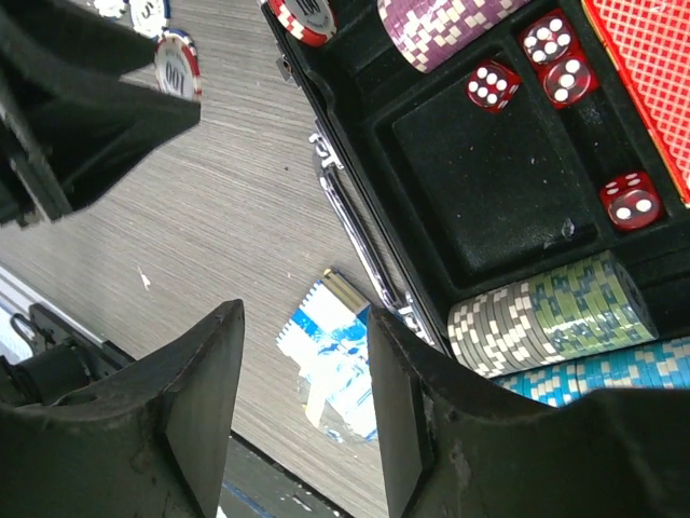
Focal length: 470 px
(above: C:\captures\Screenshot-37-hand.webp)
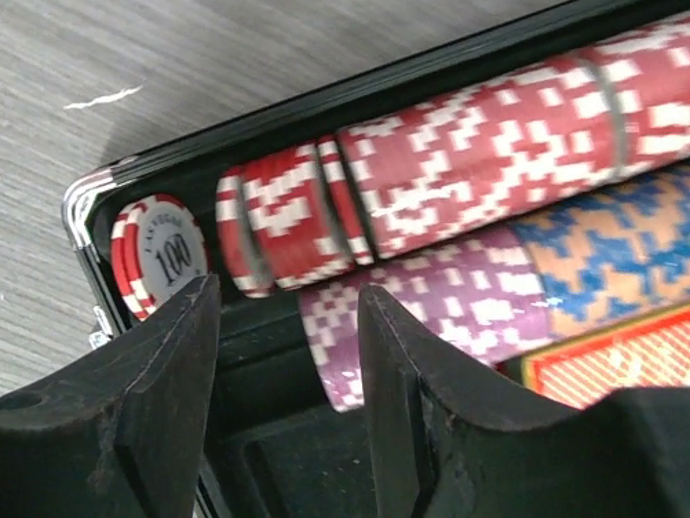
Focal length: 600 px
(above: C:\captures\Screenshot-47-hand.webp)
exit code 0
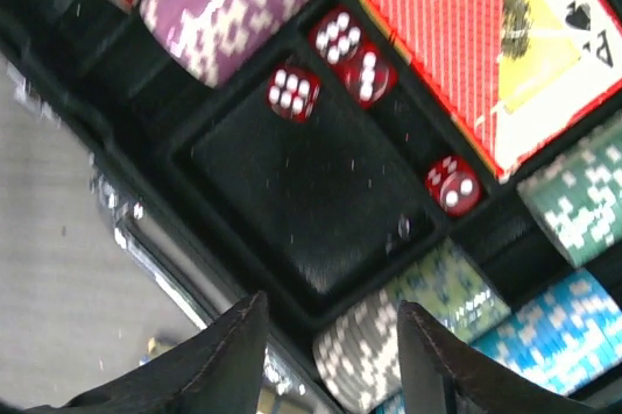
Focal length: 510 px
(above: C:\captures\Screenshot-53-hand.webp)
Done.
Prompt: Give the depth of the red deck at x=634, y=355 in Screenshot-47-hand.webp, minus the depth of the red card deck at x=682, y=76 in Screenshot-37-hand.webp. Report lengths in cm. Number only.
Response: 3.0

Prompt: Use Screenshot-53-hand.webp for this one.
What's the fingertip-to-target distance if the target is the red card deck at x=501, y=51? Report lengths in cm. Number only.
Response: 11.6

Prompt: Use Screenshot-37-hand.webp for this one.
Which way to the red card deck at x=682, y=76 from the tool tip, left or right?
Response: right

